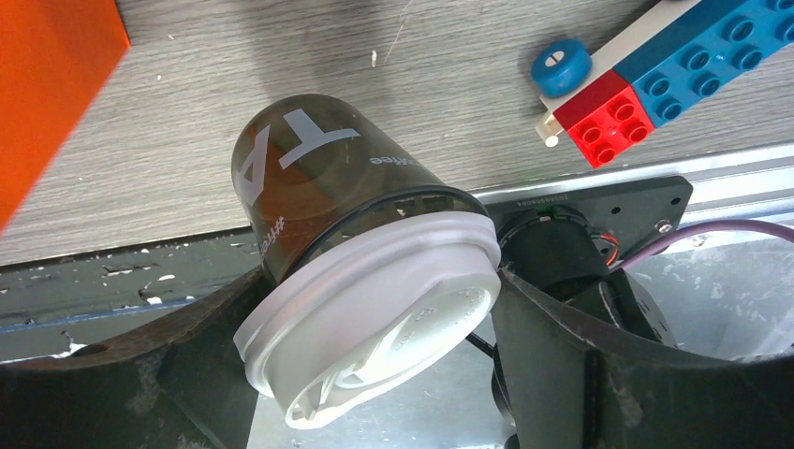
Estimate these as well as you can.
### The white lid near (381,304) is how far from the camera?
About 9.5 centimeters.

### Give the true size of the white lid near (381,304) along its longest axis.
About 7.8 centimeters.

